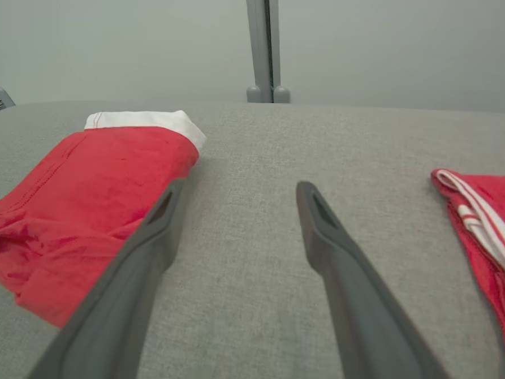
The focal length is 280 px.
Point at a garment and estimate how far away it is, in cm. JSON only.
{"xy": [44, 240], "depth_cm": 16.9}
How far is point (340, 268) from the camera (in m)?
0.075
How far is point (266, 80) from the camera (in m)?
0.671
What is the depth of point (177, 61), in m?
0.704
